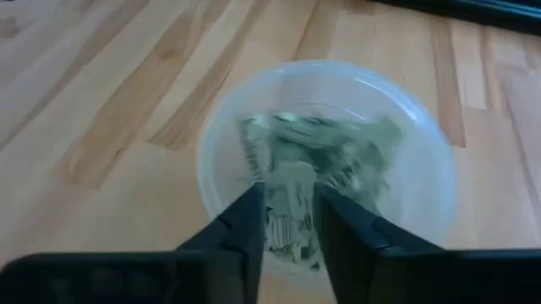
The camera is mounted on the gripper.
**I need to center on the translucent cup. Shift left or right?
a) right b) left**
a

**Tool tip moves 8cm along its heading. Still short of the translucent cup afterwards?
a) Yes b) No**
b

